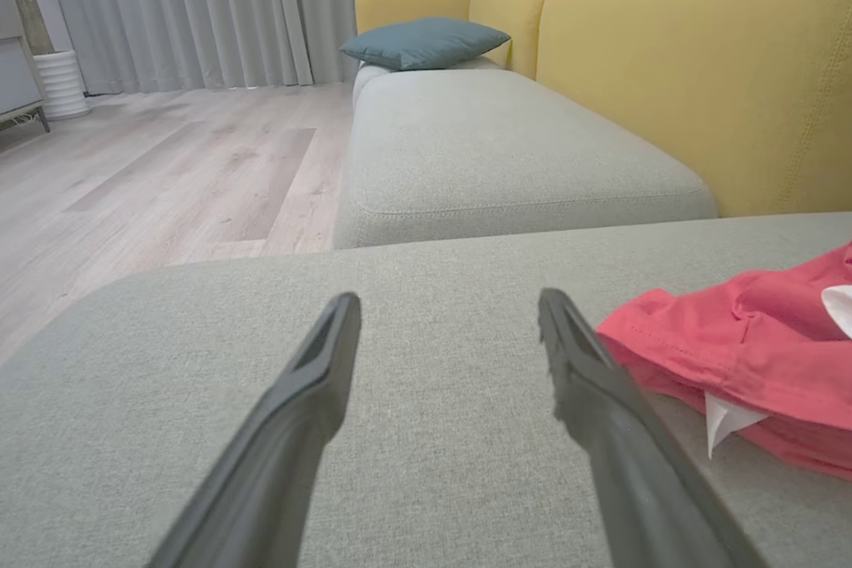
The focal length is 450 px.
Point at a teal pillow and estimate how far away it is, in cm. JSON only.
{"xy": [432, 43], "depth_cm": 158.3}
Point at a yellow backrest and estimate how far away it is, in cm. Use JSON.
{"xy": [795, 49], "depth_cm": 56.4}
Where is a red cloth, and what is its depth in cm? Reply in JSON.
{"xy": [741, 341], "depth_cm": 22.4}
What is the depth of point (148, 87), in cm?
335.5
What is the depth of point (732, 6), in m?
0.661
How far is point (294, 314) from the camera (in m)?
0.339
